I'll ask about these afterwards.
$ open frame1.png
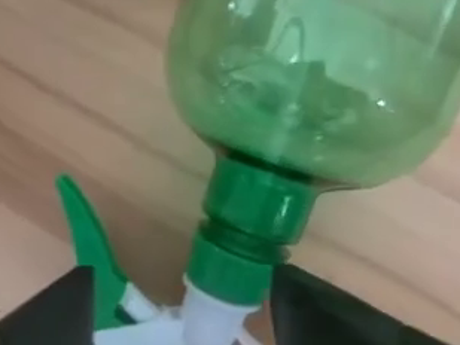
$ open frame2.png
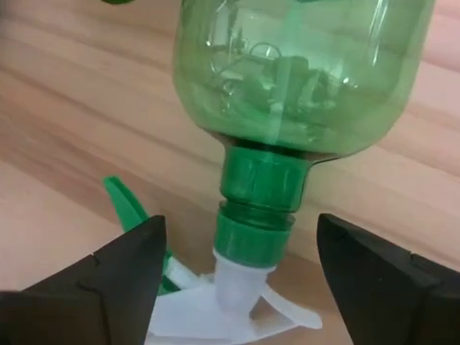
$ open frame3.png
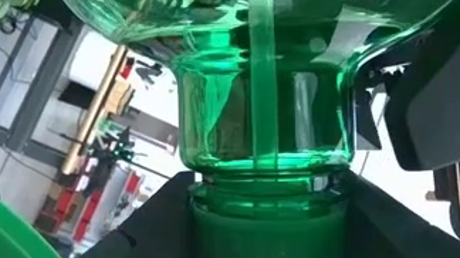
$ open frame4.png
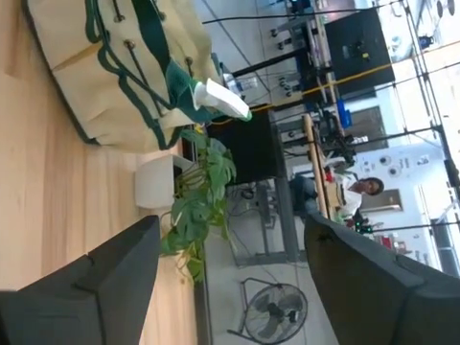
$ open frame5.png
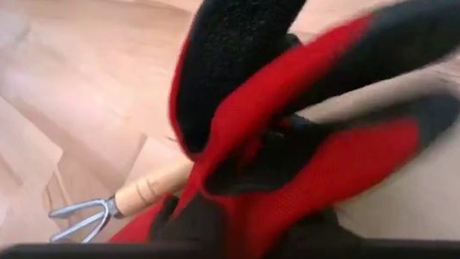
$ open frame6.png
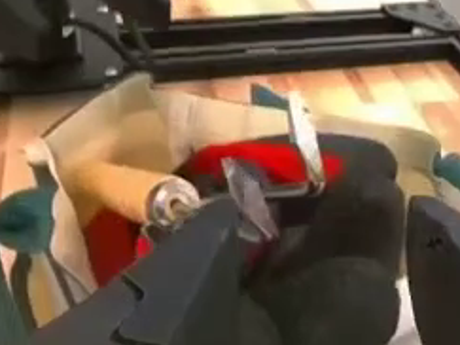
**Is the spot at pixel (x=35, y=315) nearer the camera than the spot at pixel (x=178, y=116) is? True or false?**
True.

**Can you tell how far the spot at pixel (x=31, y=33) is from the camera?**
The spot at pixel (x=31, y=33) appears at a camera distance of 6.7 inches.

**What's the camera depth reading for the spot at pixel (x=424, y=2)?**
From where the picture was taken, the spot at pixel (x=424, y=2) is about 23.6 inches away.

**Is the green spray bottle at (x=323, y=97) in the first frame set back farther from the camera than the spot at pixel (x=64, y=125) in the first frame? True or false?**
False.

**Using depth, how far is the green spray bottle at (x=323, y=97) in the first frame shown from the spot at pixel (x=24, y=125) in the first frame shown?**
From the green spray bottle at (x=323, y=97) in the first frame shown to the spot at pixel (x=24, y=125) in the first frame shown it is 4.9 inches.

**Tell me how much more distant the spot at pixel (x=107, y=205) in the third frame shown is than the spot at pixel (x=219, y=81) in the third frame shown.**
The additional distance from the camera to the spot at pixel (x=107, y=205) in the third frame shown, beyond the spot at pixel (x=219, y=81) in the third frame shown, is 136.9 inches.

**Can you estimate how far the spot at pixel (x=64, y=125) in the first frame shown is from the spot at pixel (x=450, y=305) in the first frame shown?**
The spot at pixel (x=450, y=305) in the first frame shown and the spot at pixel (x=64, y=125) in the first frame shown are 6.3 inches apart.

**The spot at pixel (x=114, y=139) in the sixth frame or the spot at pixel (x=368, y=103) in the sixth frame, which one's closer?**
The nearer to the camera, of the spot at pixel (x=368, y=103) in the sixth frame and the spot at pixel (x=114, y=139) in the sixth frame, is the spot at pixel (x=114, y=139) in the sixth frame.

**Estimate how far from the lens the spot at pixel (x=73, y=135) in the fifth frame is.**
Relative to the camera, the spot at pixel (x=73, y=135) in the fifth frame sits at a depth of 8.7 inches.

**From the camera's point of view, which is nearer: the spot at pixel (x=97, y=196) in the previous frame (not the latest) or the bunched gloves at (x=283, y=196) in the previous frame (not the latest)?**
Between the spot at pixel (x=97, y=196) in the previous frame (not the latest) and the bunched gloves at (x=283, y=196) in the previous frame (not the latest), the one closer to the camera is the bunched gloves at (x=283, y=196) in the previous frame (not the latest).

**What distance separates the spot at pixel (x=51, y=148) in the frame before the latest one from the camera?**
The scene depth at the spot at pixel (x=51, y=148) in the frame before the latest one is 9.1 inches.

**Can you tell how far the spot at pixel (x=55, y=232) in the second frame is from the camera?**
Seen from the camera, the spot at pixel (x=55, y=232) in the second frame lies at a depth of 6.5 inches.

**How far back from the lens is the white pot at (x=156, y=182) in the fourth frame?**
The distance between the camera and the white pot at (x=156, y=182) in the fourth frame comes out to 15.0 inches.

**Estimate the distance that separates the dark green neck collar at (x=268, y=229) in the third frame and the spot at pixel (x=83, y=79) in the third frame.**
The distance from the dark green neck collar at (x=268, y=229) in the third frame to the spot at pixel (x=83, y=79) in the third frame is 104.7 inches.

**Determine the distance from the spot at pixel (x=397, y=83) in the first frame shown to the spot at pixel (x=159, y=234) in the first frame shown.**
The spot at pixel (x=159, y=234) in the first frame shown lies at a distance from the spot at pixel (x=397, y=83) in the first frame shown of about 3.9 inches.

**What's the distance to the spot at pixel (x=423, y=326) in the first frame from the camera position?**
The spot at pixel (x=423, y=326) in the first frame appears at a camera distance of 7.2 inches.

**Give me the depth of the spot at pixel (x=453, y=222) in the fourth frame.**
From the lens, the spot at pixel (x=453, y=222) in the fourth frame is about 132.0 inches away.

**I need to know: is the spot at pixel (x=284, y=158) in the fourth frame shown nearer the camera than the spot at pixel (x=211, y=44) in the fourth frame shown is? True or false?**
False.

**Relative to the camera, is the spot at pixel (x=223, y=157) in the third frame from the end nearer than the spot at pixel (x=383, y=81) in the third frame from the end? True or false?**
True.

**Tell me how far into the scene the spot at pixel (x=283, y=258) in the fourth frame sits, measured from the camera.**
The camera is separated from the spot at pixel (x=283, y=258) in the fourth frame by 107.6 inches.

